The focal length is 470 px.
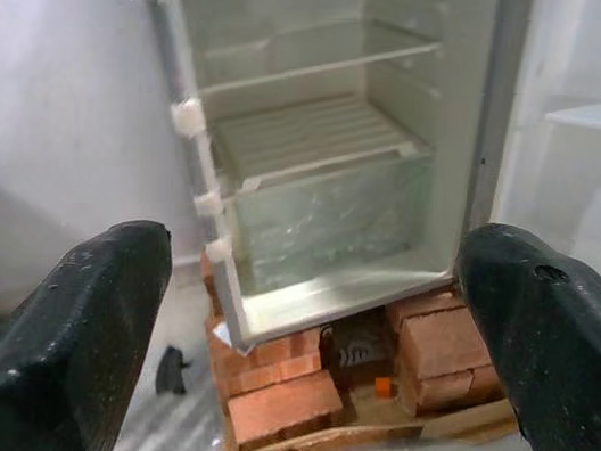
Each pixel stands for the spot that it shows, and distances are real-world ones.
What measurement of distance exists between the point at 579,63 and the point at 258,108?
22.09 inches

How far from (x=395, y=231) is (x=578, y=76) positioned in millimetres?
421

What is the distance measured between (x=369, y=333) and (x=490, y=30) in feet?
2.185

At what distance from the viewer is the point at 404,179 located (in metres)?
0.800

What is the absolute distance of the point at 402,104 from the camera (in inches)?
33.22

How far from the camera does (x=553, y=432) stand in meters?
0.072

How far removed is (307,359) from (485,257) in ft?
2.740

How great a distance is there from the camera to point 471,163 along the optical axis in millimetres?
658

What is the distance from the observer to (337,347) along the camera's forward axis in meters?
1.012

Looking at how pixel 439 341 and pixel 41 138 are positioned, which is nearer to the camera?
pixel 439 341

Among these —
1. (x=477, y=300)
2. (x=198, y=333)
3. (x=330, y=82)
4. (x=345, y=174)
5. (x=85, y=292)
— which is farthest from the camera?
(x=198, y=333)

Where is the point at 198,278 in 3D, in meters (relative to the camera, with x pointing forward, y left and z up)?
(1.226, 0.271, -0.140)

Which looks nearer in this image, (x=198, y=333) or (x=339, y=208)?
(x=339, y=208)

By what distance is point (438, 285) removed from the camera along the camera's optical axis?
2.759 feet

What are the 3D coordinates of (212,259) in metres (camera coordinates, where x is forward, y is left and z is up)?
(0.656, 0.125, -0.047)

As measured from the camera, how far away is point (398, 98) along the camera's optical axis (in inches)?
33.68

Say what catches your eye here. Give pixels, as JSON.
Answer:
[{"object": "clear crisper drawer", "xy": [330, 222]}, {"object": "wire shelf", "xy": [307, 136]}]

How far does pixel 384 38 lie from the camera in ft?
2.831
